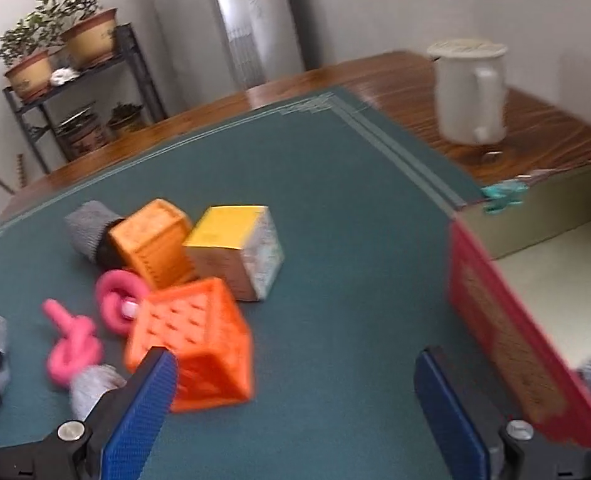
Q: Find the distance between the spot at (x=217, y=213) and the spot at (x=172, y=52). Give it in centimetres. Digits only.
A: 146.6
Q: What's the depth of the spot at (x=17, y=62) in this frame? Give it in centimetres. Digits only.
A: 121.1
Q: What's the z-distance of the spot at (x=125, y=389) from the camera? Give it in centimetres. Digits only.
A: 8.5
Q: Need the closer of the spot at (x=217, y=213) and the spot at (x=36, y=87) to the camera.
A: spot at (x=217, y=213)
